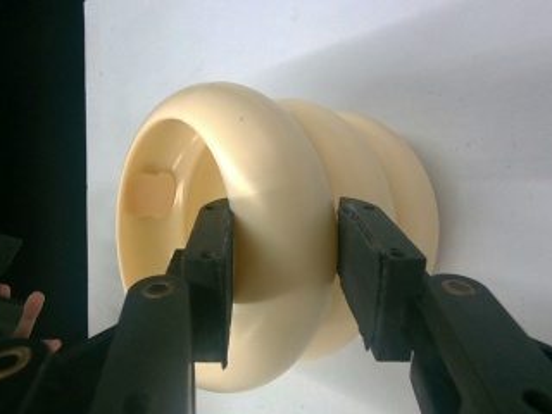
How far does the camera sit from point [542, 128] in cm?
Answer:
13.4 centimeters
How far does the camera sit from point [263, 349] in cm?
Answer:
9.3 centimeters
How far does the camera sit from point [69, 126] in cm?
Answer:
48.2 centimeters
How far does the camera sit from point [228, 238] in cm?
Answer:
8.3 centimeters
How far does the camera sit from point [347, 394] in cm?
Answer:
19.7 centimeters
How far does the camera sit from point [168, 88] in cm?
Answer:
32.3 centimeters
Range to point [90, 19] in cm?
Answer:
45.8 centimeters
